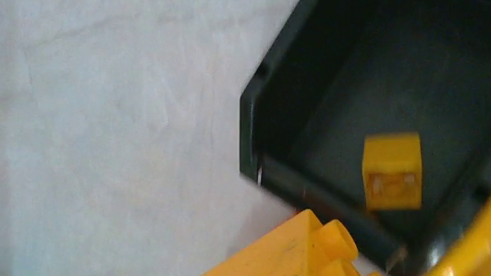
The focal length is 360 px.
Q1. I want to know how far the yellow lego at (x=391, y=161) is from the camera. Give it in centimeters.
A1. 20.2

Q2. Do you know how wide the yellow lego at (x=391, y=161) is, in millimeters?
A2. 31

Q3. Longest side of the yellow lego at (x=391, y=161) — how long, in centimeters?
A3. 4.4

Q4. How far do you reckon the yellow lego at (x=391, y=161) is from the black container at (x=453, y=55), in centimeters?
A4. 8.3

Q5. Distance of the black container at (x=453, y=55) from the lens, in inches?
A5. 8.7

